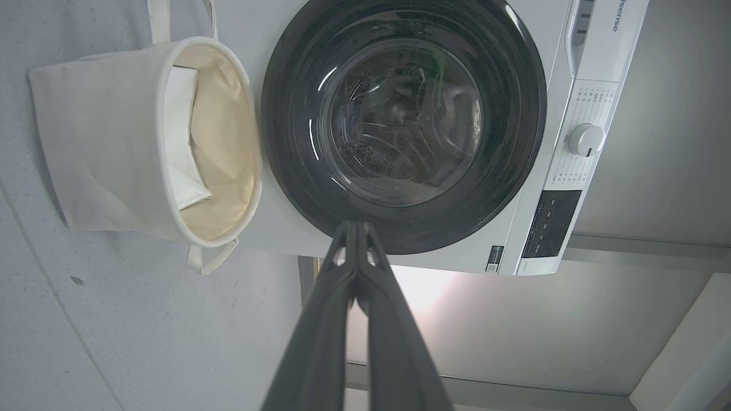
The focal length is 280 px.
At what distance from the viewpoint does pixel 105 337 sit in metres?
0.49

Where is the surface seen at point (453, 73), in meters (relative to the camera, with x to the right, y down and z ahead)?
(0.154, -0.219, 0.478)

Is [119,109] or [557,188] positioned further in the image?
[557,188]

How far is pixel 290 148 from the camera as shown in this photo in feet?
1.71

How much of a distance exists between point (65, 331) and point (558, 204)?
0.88 m

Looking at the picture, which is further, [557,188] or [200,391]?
[200,391]

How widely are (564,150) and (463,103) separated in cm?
19.9

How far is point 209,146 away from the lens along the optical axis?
0.54 meters

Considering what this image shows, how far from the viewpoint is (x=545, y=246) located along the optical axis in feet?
1.86

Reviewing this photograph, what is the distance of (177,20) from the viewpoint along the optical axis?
475 mm

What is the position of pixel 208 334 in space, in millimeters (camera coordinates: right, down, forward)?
(-458, 397, 817)

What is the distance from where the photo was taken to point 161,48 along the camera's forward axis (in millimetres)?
308

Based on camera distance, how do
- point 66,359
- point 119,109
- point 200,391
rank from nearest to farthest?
point 119,109
point 66,359
point 200,391

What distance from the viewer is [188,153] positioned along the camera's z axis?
0.54 meters

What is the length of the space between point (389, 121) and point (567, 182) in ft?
1.15

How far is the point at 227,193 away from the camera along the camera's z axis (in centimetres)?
53.6

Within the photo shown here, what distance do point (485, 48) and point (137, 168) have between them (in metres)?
0.52

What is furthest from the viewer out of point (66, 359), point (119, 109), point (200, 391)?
point (200, 391)

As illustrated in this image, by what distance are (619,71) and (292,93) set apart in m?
0.54

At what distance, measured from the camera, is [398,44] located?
472 millimetres

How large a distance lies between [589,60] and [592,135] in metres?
0.12

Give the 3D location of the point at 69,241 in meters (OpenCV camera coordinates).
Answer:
(-0.459, 0.063, 0.416)

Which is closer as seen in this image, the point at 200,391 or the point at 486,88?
the point at 486,88
